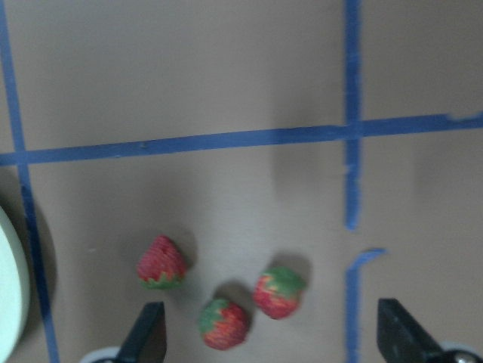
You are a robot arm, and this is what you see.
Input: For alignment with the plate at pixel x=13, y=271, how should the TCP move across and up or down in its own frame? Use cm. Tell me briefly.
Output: Move the gripper 19.1 centimetres left and 2.3 centimetres down.
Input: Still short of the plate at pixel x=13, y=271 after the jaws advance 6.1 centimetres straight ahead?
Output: Yes.
